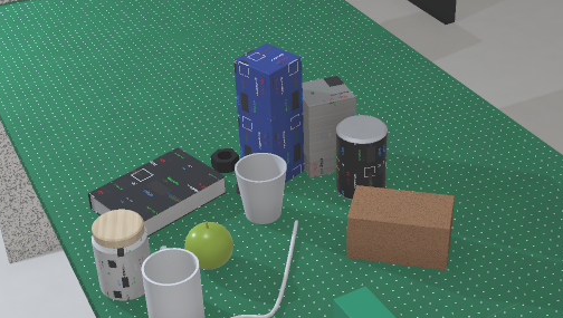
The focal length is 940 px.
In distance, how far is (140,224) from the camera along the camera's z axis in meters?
1.200

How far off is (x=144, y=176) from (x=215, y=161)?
4.60 inches

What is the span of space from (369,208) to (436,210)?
8.8 centimetres

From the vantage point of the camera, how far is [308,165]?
144.7 cm

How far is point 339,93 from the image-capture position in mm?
1411

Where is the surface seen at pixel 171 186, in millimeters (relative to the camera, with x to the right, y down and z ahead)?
(-164, 42, 1397)

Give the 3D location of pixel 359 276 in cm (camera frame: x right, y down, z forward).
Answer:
(10.4, 15.7, 126.3)

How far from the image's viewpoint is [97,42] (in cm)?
187.0

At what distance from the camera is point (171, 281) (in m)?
1.211

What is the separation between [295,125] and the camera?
141.1 centimetres

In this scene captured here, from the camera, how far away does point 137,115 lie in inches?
64.19

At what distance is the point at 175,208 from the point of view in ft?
4.486

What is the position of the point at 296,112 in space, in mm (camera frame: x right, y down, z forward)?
(22, -70, 1401)

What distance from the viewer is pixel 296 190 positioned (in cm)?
143.1
